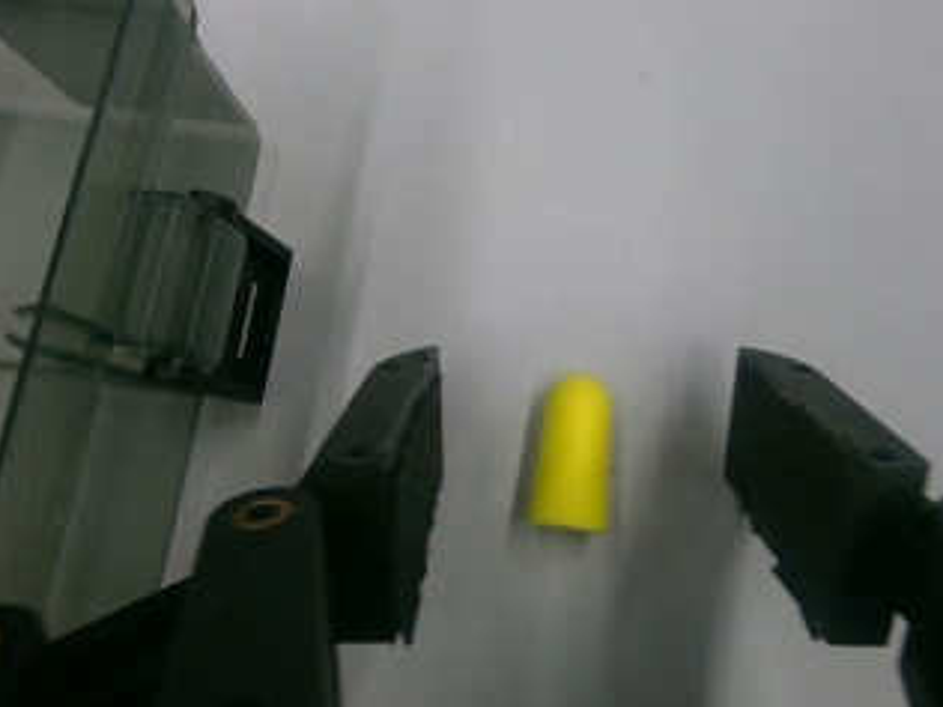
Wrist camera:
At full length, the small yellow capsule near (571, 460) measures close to 2.4 centimeters.
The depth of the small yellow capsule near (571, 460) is 10.0 centimeters.
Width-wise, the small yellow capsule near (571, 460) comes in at 1.1 centimeters.
